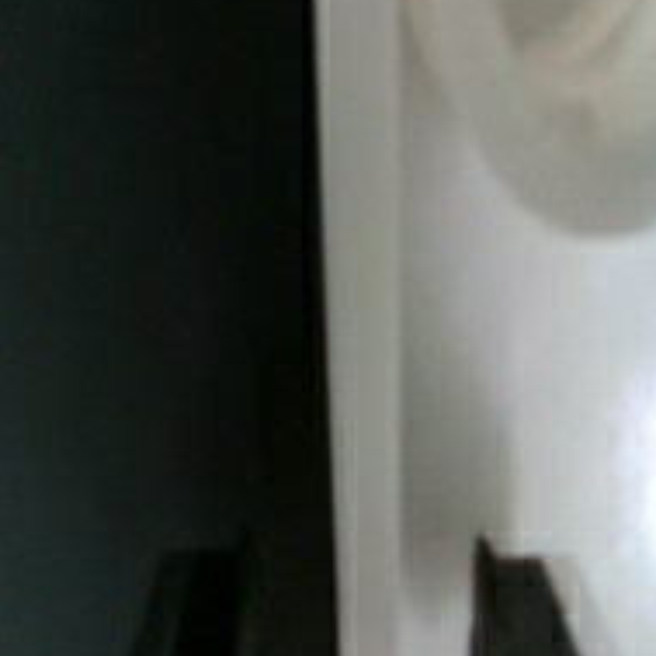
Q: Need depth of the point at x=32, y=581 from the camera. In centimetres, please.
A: Roughly 10.1 cm.
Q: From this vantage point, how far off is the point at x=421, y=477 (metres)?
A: The camera is 0.096 m from the point at x=421, y=477.
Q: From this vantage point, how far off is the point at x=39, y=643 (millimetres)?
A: The depth is 104 mm.
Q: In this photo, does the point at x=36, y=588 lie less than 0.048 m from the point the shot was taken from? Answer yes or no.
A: no
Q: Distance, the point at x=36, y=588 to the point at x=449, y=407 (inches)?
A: Approximately 3.0 in.
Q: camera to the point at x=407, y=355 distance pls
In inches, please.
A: That's 3.6 in.
